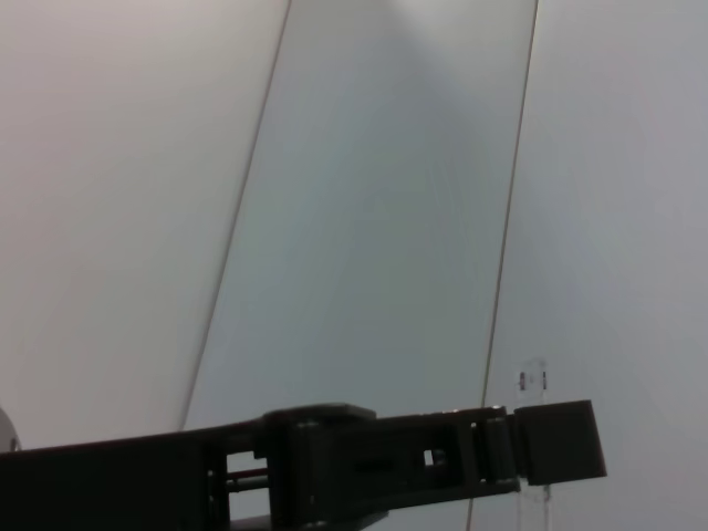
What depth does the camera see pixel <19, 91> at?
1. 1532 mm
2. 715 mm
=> 2. 715 mm
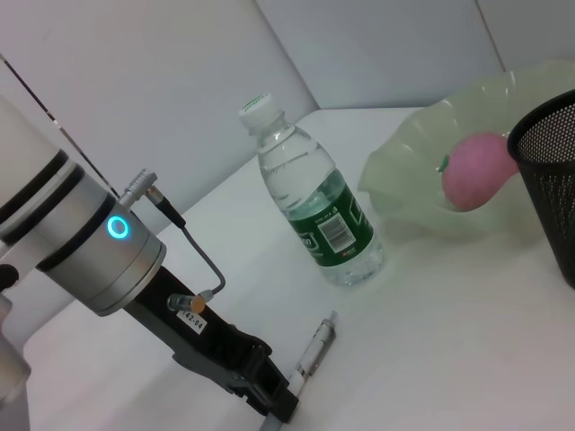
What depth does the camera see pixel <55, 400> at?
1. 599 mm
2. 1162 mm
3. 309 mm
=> 1. 599 mm
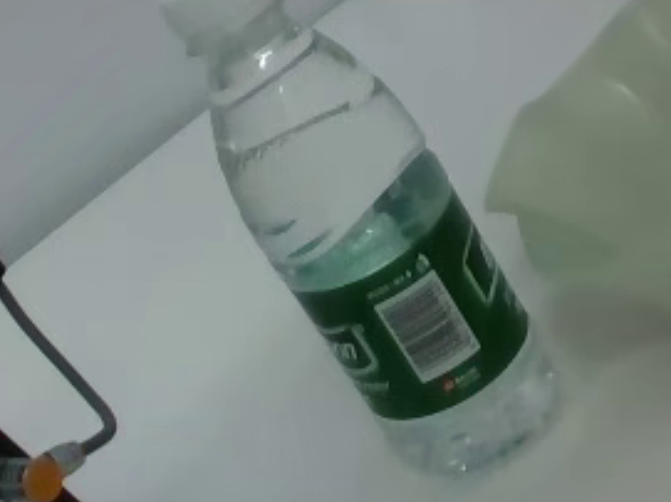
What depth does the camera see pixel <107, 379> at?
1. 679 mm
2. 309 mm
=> 1. 679 mm
